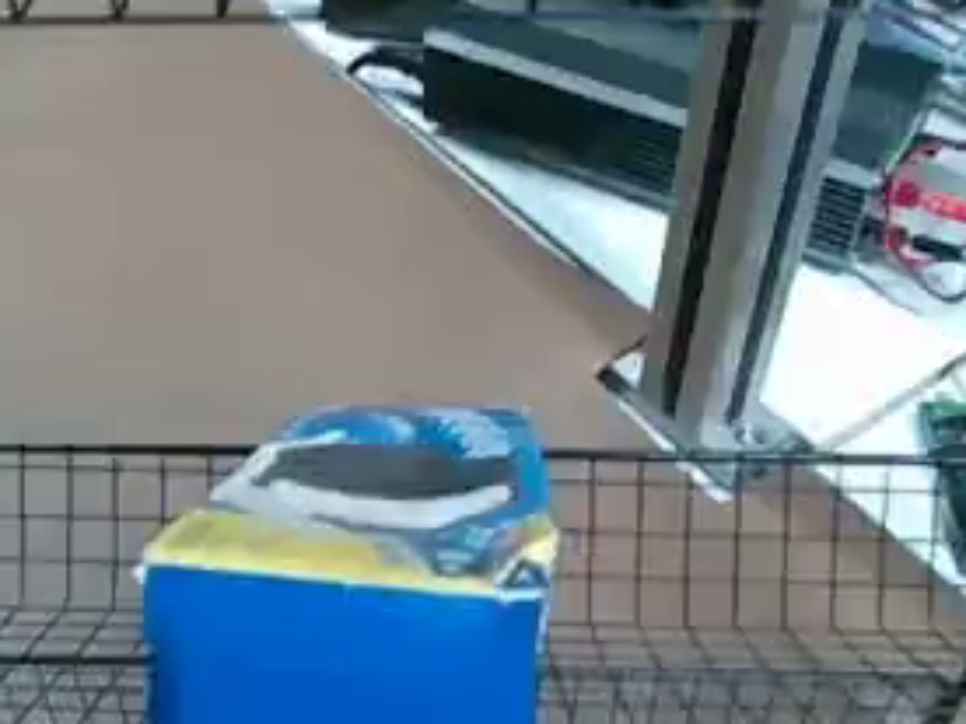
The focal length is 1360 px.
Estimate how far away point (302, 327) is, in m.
0.642
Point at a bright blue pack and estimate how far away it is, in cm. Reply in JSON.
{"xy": [344, 613], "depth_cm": 18.3}
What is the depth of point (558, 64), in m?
0.699
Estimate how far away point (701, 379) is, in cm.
55.6
